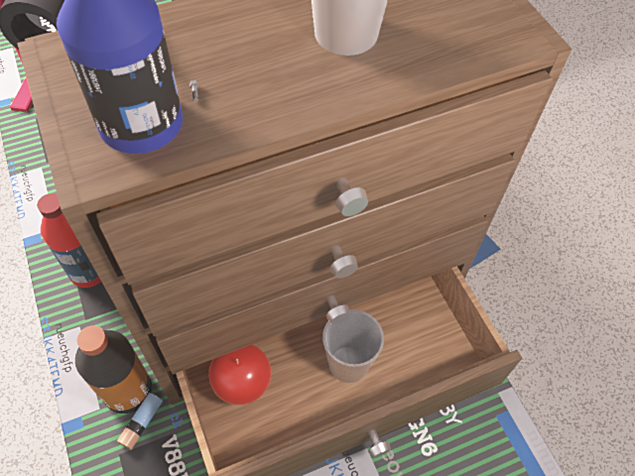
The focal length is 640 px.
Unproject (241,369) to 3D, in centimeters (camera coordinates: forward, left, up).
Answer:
(77.0, 9.2, -15.9)

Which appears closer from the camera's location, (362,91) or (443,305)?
(362,91)

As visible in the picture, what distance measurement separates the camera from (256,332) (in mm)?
725

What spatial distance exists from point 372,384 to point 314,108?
45.2 centimetres

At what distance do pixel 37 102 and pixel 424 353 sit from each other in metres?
0.577

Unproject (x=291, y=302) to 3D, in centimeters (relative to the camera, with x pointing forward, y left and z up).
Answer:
(69.8, 2.9, -7.1)

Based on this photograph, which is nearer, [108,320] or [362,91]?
[362,91]

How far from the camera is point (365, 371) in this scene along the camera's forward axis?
801 millimetres

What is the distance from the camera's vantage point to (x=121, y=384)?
74.8cm

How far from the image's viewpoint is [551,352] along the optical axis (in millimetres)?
1751

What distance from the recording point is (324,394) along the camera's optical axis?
0.830 m

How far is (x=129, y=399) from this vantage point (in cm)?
79.1

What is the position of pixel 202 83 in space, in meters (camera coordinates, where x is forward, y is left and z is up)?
(0.513, 0.092, 0.124)

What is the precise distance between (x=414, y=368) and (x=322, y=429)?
177 millimetres

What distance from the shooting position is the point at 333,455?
0.788 metres

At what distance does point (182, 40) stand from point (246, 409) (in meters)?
0.476

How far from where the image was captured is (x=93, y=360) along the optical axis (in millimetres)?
709

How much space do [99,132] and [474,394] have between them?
58.1cm

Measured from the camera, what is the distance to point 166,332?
653mm

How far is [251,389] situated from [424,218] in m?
0.298
